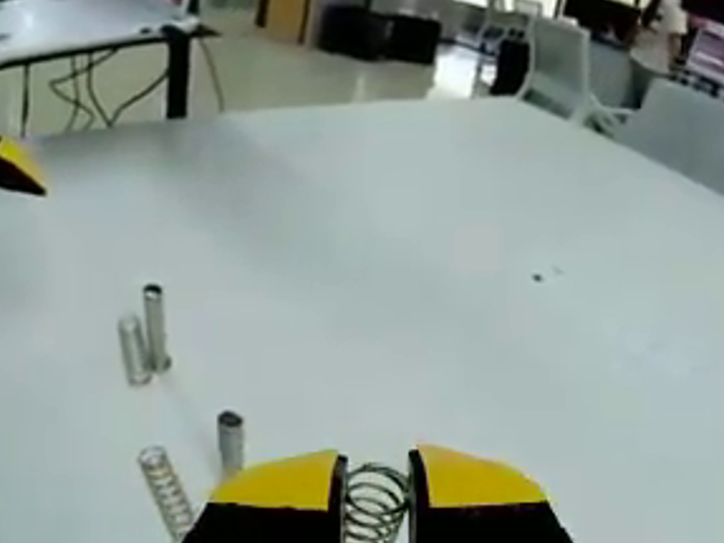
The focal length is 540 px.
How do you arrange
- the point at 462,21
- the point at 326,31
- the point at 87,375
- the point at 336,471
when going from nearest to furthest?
the point at 336,471 < the point at 87,375 < the point at 326,31 < the point at 462,21

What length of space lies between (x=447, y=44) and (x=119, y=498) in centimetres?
586.8

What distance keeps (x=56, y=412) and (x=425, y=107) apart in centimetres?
83.0

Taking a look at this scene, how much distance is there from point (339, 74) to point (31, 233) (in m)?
4.19

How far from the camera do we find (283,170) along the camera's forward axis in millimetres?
598

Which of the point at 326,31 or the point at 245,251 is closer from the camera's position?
the point at 245,251

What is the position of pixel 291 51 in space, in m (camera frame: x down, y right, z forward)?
(-2.058, -0.668, 4.706)

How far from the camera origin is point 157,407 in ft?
0.94

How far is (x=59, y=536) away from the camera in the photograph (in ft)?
0.66

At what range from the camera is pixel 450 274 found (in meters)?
0.47

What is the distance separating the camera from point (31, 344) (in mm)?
301

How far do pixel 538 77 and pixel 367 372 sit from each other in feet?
8.54

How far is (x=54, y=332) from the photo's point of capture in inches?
12.43

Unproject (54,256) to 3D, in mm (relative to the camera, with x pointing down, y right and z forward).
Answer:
(-7, -250, 385)

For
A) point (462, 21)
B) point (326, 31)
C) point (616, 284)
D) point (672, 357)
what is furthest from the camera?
point (462, 21)

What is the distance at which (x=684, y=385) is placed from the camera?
0.37 m

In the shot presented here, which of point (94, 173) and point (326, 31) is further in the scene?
point (326, 31)

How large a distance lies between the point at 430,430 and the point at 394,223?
10.30 inches

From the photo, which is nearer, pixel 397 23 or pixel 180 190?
pixel 180 190

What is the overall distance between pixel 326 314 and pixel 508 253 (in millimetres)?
213

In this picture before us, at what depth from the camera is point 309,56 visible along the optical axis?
183.78 inches

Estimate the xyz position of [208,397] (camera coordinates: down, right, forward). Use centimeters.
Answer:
(7.6, -9.0, 30.1)

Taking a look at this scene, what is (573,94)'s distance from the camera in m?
2.34
